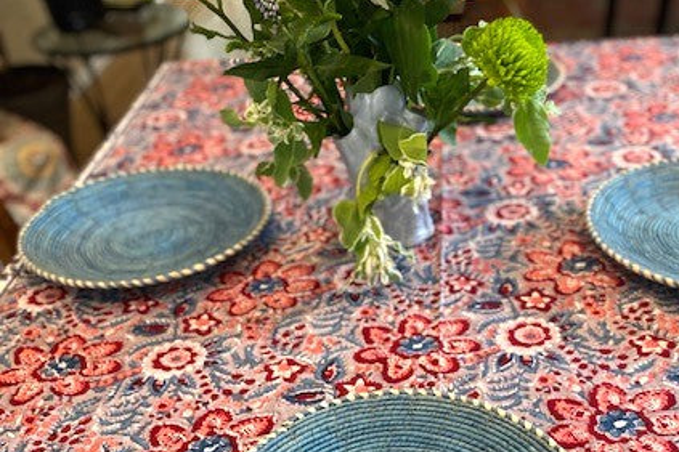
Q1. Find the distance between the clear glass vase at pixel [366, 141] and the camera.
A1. 1.45 meters.

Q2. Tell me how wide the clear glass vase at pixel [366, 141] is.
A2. 0.10 meters.

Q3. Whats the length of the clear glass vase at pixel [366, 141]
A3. 0.18 meters.

